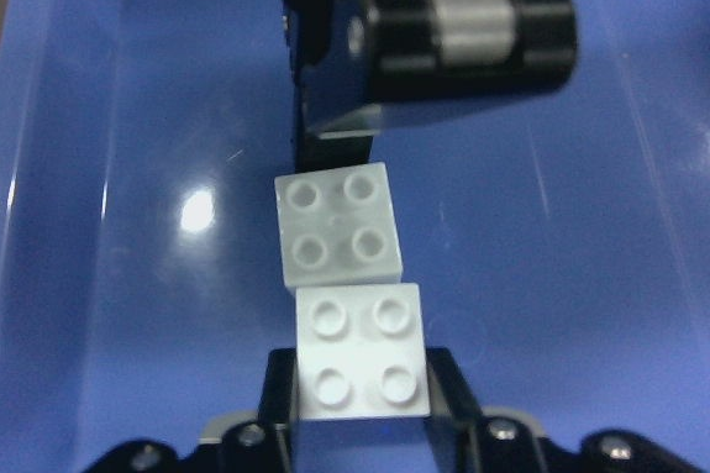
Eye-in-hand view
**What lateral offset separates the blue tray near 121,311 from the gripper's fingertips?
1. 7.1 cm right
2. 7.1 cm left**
2.

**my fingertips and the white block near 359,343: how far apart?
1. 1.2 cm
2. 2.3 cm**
2.

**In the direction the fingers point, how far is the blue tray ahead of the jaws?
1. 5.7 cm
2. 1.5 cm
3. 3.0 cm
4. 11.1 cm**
2.

